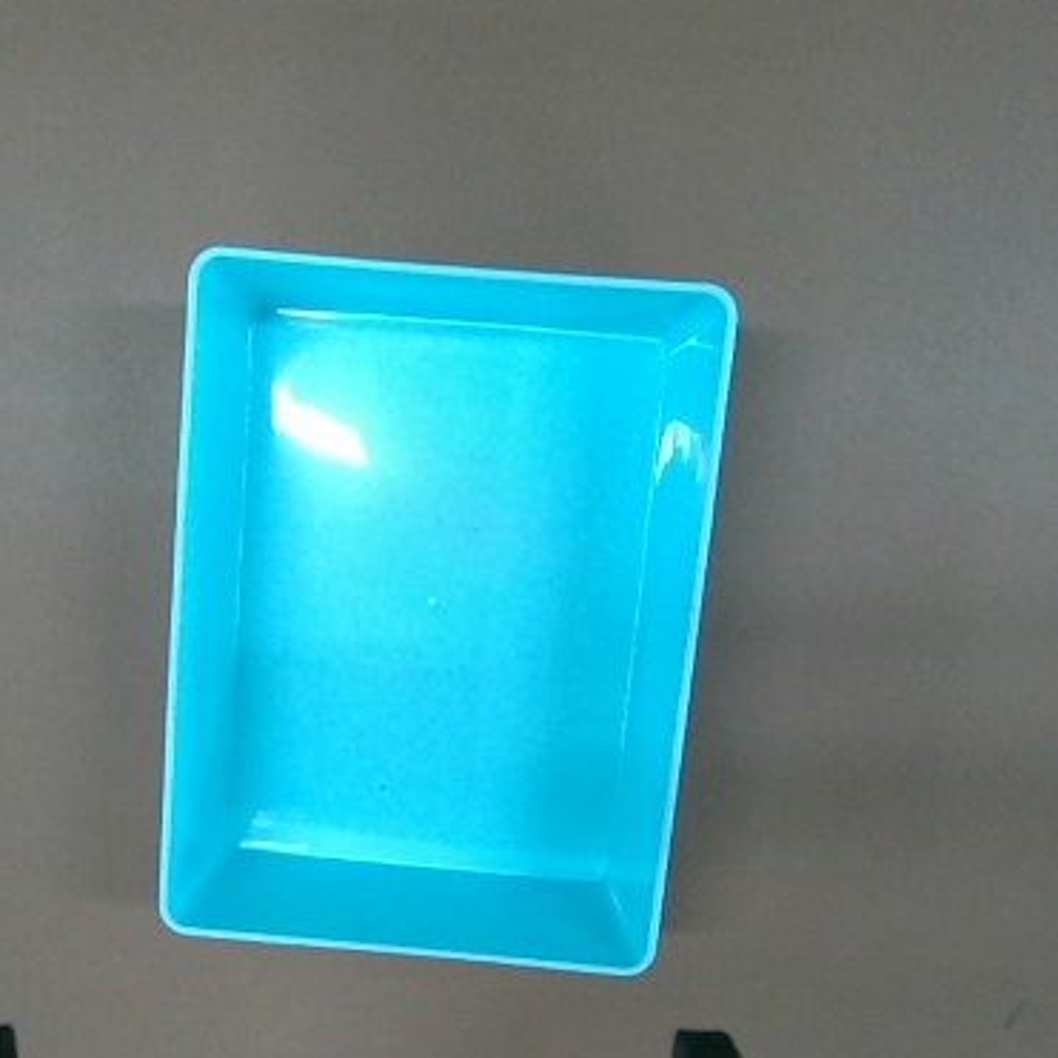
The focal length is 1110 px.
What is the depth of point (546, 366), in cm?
58.1
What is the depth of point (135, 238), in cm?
57.7
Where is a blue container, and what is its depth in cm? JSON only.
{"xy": [446, 486], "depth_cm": 59.4}
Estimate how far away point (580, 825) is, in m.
0.624
